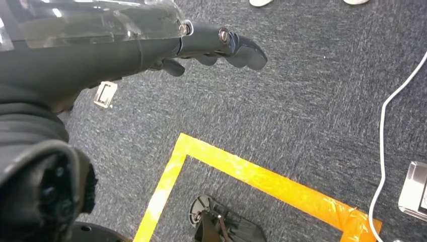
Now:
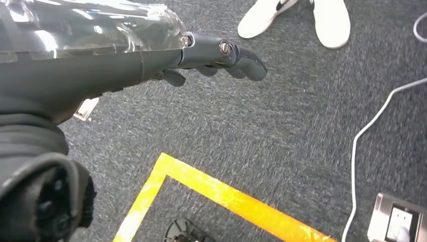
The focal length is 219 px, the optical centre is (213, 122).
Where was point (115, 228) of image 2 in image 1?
[144, 205]
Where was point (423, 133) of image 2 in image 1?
out of view
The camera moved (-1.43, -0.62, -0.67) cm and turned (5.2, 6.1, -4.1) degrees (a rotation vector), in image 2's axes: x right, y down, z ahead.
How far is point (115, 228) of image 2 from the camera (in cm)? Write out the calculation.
Match in image 1: (144, 205)
Lens distortion: small
Without the rotation = (144, 205) rotated by (-5.2, -6.1, 4.1) degrees = (107, 226)
Shift in x = 107 - 115 = -8 px, too small to triangulate
Depth by eye ≈ 51.2 cm
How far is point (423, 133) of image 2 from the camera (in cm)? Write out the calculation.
Match in image 1: out of view, so can't triangulate
Depth by eye ≈ 38.6 cm
